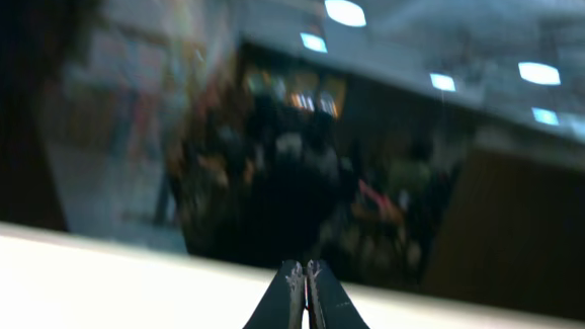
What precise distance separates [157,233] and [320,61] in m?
0.47

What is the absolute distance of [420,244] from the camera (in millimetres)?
739

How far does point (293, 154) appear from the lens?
0.68m

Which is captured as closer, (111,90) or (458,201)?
(111,90)

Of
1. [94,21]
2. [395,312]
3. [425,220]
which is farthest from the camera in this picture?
[425,220]

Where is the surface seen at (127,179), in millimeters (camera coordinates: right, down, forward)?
(-318, 29, 645)

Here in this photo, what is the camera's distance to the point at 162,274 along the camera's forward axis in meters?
0.61

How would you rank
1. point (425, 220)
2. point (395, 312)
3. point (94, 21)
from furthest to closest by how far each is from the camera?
point (425, 220)
point (395, 312)
point (94, 21)

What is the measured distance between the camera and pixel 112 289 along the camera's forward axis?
0.60 metres

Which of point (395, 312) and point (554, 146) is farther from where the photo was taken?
point (554, 146)

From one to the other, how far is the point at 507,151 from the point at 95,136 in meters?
0.87

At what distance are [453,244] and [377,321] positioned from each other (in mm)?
256

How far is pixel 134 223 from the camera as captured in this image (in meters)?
0.65

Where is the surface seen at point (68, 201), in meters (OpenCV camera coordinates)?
(-0.424, 0.071, 0.637)

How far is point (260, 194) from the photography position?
679mm

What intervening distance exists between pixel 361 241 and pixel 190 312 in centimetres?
37.2

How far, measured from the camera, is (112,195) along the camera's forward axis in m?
0.65

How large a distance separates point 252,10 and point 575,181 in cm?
84.0

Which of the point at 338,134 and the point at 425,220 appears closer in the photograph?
the point at 338,134

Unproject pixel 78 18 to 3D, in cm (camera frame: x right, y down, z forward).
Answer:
(-39.3, -26.8, 61.1)

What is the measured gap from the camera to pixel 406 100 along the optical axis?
2.242 feet

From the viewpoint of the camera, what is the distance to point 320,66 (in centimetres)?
65.4

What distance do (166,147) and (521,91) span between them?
0.76m
